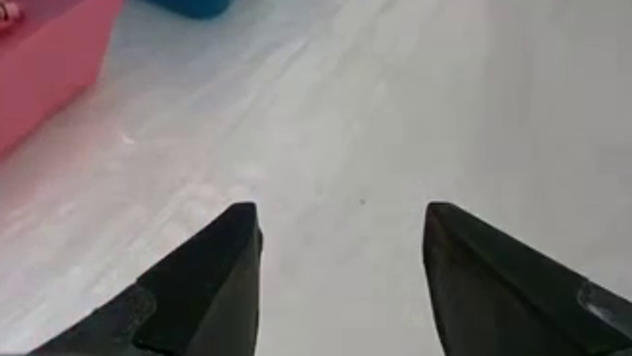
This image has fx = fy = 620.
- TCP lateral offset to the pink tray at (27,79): 11 cm to the left.
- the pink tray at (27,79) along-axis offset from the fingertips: 14 cm.
